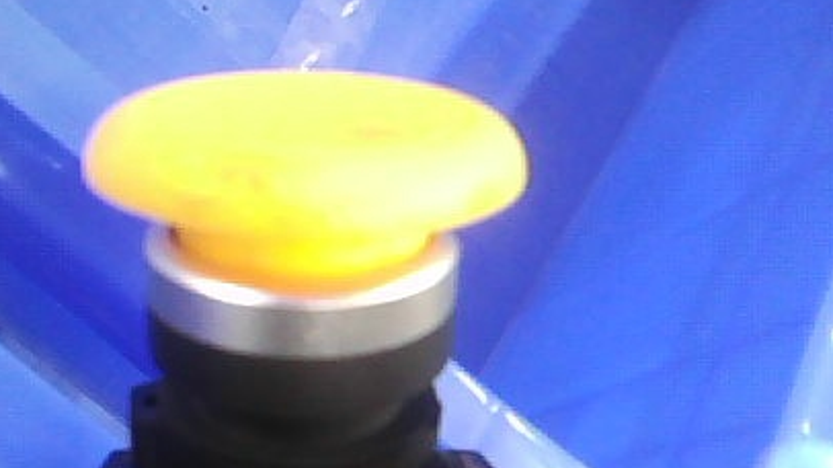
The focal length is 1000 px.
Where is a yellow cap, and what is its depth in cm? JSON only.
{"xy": [298, 181], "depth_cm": 8.5}
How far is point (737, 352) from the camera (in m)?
0.23
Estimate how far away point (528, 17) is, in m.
0.43
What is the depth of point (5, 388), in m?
0.14
